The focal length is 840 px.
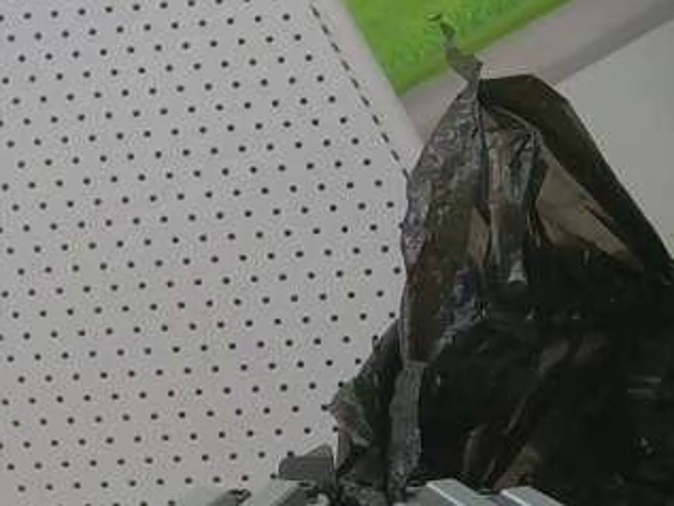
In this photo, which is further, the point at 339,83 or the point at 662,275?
the point at 339,83

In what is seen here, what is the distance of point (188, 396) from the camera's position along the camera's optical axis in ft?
1.81

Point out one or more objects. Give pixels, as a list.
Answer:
- black bag liner (538, 292)

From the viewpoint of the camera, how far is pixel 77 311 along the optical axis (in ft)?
1.83

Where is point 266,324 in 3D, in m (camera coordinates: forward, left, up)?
(0.555, 0.047, -0.048)

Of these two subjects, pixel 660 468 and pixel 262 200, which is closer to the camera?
pixel 660 468

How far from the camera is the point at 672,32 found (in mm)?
1094

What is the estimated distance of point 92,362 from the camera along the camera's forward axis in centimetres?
55.5

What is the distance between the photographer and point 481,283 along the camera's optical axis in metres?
0.23

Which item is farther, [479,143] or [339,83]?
[339,83]

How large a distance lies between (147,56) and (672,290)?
404 mm

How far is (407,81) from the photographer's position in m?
1.09

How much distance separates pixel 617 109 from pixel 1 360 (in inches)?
32.75

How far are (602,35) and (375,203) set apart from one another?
668 mm

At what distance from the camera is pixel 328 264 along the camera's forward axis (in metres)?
0.56

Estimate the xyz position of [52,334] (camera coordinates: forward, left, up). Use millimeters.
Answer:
(557, 193, -56)

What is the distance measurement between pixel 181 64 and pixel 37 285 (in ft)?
0.59

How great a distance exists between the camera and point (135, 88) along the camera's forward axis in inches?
22.29
